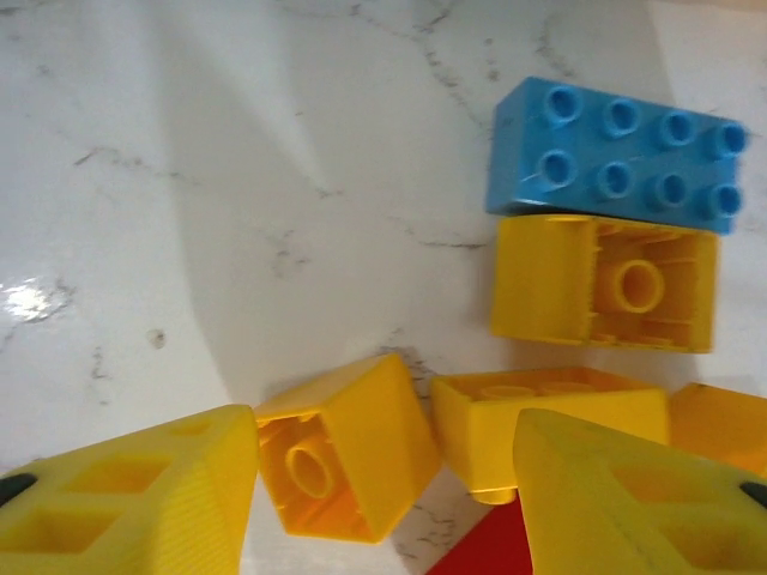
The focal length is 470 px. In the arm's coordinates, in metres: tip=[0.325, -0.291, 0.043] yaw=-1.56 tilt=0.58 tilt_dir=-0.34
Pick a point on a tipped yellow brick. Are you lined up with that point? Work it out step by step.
Tipped yellow brick: pixel (346, 461)
Going straight down, the gripper lands at: (380, 424)
Offset right in the image ≈ -0.008 m
Offset up in the image ≈ -0.005 m
Image right, in the arm's axes = (cos(yaw), sin(yaw)) = (cos(-1.56), sin(-1.56)) = (0.011, -1.000)
Image up, in the arm's axes = (-sin(yaw), cos(yaw)) = (1.000, 0.011)
Move = offset right × image right + offset up × image up = -0.008 × (0.011, -1.000) + (-0.005) × (1.000, 0.011) = (-0.005, 0.008) m
Goal = tip + move = (0.325, -0.291) + (-0.005, 0.008) = (0.320, -0.283) m
Length of the move = √((-0.005)² + 0.008²) = 0.009 m
Lined up (within 0.02 m)? 0.009 < 0.02, so yes
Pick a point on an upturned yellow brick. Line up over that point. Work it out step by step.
Upturned yellow brick: pixel (605, 284)
Going straight down, the gripper lands at: (380, 424)
Offset right in the image ≈ 0.057 m
Offset up in the image ≈ 0.031 m
Image right, in the arm's axes = (cos(yaw), sin(yaw)) = (cos(-1.56), sin(-1.56)) = (0.011, -1.000)
Image up, in the arm's axes = (-sin(yaw), cos(yaw)) = (1.000, 0.011)
Move = offset right × image right + offset up × image up = 0.057 × (0.011, -1.000) + 0.031 × (1.000, 0.011) = (0.032, -0.057) m
Goal = tip + move = (0.325, -0.291) + (0.032, -0.057) = (0.357, -0.348) m
Length of the move = √(0.032² + (-0.057)²) = 0.065 m
Lined up before moving (within 0.02 m)? 0.065 ≥ 0.02, so no
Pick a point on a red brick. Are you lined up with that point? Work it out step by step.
Red brick: pixel (479, 554)
Going straight down, the gripper lands at: (380, 424)
Offset right in the image ≈ 0.029 m
Offset up in the image ≈ -0.038 m
Image right, in the arm's axes = (cos(yaw), sin(yaw)) = (cos(-1.56), sin(-1.56)) = (0.011, -1.000)
Image up, in the arm's axes = (-sin(yaw), cos(yaw)) = (1.000, 0.011)
Move = offset right × image right + offset up × image up = 0.029 × (0.011, -1.000) + (-0.038) × (1.000, 0.011) = (-0.038, -0.029) m
Goal = tip + move = (0.325, -0.291) + (-0.038, -0.029) = (0.287, -0.320) m
Length of the move = √((-0.038)² + (-0.029)²) = 0.048 m
Lined up (within 0.02 m)? 0.048 ≥ 0.02, so no
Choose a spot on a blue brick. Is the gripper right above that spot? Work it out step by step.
Blue brick: pixel (617, 153)
Going straight down, the gripper lands at: (380, 424)
Offset right in the image ≈ 0.060 m
Offset up in the image ≈ 0.064 m
Image right, in the arm's axes = (cos(yaw), sin(yaw)) = (cos(-1.56), sin(-1.56)) = (0.011, -1.000)
Image up, in the arm's axes = (-sin(yaw), cos(yaw)) = (1.000, 0.011)
Move = offset right × image right + offset up × image up = 0.060 × (0.011, -1.000) + 0.064 × (1.000, 0.011) = (0.065, -0.059) m
Goal = tip + move = (0.325, -0.291) + (0.065, -0.059) = (0.390, -0.350) m
Length of the move = √(0.065² + (-0.059)²) = 0.088 m
Lined up (within 0.02 m)? 0.088 ≥ 0.02, so no
